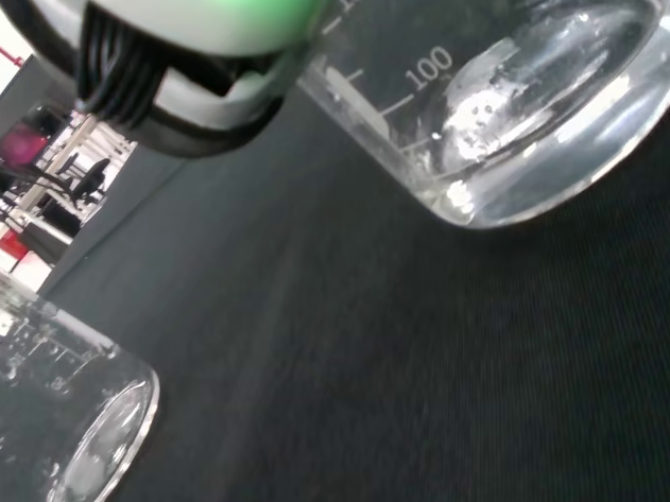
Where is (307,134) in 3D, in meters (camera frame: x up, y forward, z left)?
(0.052, 0.286, 0.012)

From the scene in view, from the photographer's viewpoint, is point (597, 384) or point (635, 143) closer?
point (597, 384)

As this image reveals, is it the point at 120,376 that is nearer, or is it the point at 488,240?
the point at 488,240

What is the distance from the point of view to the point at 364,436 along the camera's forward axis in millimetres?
124

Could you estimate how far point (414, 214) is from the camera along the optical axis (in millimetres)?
164

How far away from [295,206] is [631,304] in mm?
155

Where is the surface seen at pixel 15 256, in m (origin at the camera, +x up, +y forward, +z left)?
(-0.022, 2.771, 1.347)

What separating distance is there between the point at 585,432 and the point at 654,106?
0.06 m

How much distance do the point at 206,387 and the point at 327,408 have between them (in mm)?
67

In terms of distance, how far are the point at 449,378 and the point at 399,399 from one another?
0.039 ft

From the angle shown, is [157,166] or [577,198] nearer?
[577,198]

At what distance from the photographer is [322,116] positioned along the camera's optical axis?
0.943 ft

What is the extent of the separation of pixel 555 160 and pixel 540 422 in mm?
53

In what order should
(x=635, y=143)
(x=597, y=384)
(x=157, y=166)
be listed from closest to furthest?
1. (x=597, y=384)
2. (x=635, y=143)
3. (x=157, y=166)

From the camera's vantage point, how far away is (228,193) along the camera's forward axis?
32.6cm

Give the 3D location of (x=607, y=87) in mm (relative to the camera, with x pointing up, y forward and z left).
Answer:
(30, 118, -49)

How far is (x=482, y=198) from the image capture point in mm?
136

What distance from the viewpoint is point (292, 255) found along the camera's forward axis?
210mm

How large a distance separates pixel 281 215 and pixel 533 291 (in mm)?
141

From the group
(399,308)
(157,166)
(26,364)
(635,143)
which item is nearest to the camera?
(635,143)

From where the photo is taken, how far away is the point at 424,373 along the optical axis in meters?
0.12

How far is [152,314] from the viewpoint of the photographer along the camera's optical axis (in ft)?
0.96

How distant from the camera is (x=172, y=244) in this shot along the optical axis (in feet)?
1.14
